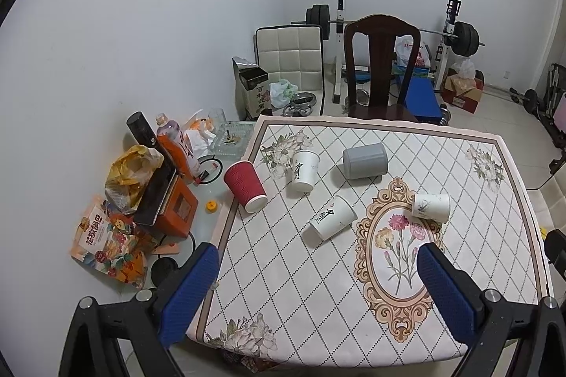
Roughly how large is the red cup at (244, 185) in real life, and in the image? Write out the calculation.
True span ≈ 12.9 cm
Edge pixels: (233, 163), (257, 211)
Span in the image = √((257 − 233)² + (211 − 163)²) = 54 px
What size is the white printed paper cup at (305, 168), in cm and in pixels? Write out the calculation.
True span ≈ 10.5 cm
Edge pixels: (304, 192), (306, 150)
Span in the image = √((306 − 304)² + (192 − 150)²) = 42 px
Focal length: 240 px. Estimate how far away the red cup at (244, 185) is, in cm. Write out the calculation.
Distance = focal length × true span / span in the image = 240 × 12.9 / 54 = 57.3 cm
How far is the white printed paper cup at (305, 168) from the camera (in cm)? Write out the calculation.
Distance = focal length × true span / span in the image = 240 × 10.5 / 42 = 60.0 cm
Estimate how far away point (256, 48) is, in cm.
129.9
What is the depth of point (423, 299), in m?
0.424
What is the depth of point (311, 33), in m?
1.217
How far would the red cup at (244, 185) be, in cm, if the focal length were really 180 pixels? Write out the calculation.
Distance = focal length × true span / span in the image = 180 × 12.9 / 54 = 43.0 cm
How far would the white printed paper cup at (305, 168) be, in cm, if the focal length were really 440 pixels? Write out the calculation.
Distance = focal length × true span / span in the image = 440 × 10.5 / 42 = 110.0 cm
